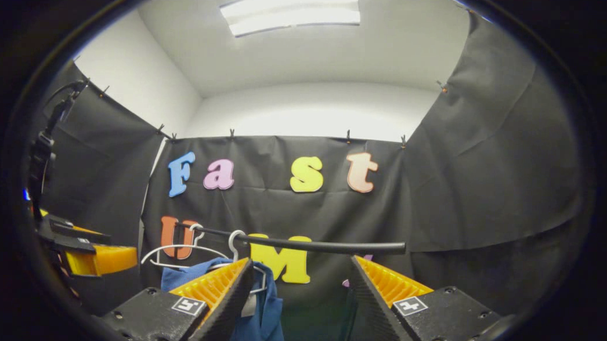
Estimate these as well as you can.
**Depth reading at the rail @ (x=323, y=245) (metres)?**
Approximately 0.26 m

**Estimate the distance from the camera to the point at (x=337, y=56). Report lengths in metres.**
Approximately 2.18 m

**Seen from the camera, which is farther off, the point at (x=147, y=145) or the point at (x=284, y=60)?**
The point at (x=284, y=60)

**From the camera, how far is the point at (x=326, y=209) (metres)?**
Approximately 0.98 m

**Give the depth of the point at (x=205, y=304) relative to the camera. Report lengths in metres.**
Approximately 0.06 m

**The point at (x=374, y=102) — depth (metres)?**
Approximately 2.27 m

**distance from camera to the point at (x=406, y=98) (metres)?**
Approximately 2.29 m

